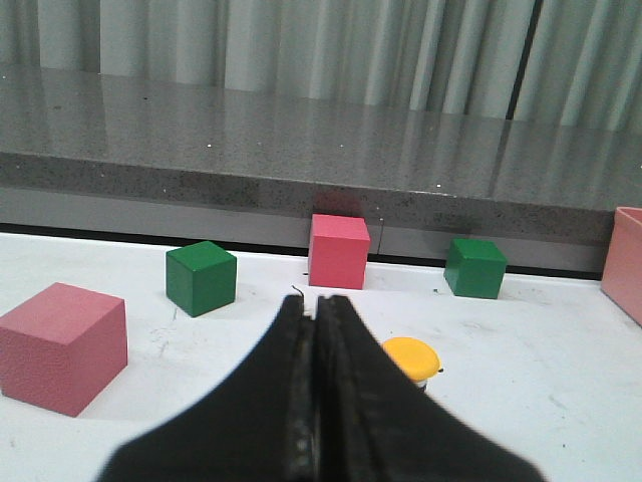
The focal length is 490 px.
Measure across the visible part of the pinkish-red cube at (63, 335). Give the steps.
Actual size ≈ 9.1 cm
Edge pixels: (63, 284), (63, 413)
Size in pixels = 413 - 284 = 129 px
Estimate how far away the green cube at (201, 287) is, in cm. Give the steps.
Actual size ≈ 6.9 cm
Edge pixels: (201, 242), (201, 313)
Size in pixels = 313 - 242 = 71 px
Depth = focal length · actual size / size in pixels = 490 · 6.9 / 71 = 47.6 cm
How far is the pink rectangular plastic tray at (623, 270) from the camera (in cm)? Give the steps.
Actual size ≈ 11.4 cm
Edge pixels: (621, 207), (621, 308)
Size in pixels = 308 - 207 = 101 px
Depth = focal length · actual size / size in pixels = 490 · 11.4 / 101 = 55.3 cm
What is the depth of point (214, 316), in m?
0.458
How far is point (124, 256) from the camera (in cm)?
54.4
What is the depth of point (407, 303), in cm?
51.8
